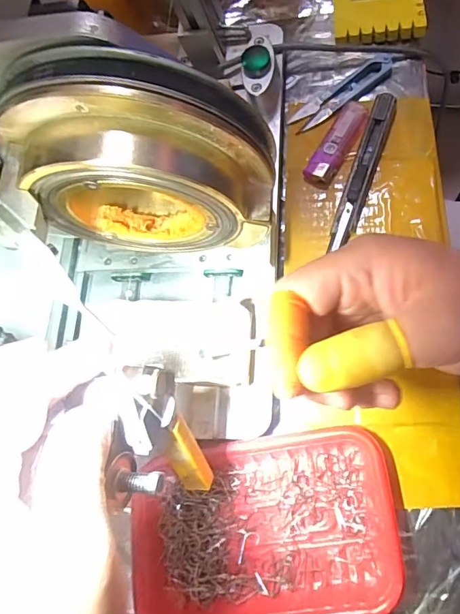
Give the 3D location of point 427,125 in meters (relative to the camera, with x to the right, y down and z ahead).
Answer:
(0.169, -0.153, 0.327)

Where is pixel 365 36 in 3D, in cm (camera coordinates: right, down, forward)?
(12.7, -24.8, 35.9)

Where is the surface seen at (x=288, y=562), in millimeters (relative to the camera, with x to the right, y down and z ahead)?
(43, 161, 290)

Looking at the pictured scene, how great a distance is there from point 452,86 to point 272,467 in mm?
1138

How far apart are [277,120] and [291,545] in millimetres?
316

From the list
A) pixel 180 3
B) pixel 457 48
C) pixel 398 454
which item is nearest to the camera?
pixel 398 454

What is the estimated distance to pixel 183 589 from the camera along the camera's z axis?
1.008ft

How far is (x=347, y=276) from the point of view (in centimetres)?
18.6

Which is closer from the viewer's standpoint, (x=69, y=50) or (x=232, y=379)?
(x=69, y=50)

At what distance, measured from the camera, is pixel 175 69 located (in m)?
0.17

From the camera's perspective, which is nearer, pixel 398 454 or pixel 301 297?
pixel 301 297

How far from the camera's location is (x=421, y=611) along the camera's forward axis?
0.26 metres

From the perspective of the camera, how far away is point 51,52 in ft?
0.55

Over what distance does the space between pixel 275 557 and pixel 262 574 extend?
0.01 metres

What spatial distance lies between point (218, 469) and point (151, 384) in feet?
0.46

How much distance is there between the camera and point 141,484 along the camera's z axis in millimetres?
203

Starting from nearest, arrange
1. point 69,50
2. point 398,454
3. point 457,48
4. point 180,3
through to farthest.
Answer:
point 69,50, point 398,454, point 180,3, point 457,48

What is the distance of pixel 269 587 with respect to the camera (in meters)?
0.29

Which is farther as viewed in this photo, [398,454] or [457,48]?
[457,48]

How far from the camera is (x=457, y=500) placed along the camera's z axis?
265 mm

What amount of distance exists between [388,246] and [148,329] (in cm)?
20.3

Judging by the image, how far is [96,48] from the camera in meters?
0.16

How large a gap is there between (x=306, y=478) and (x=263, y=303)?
12.2 centimetres
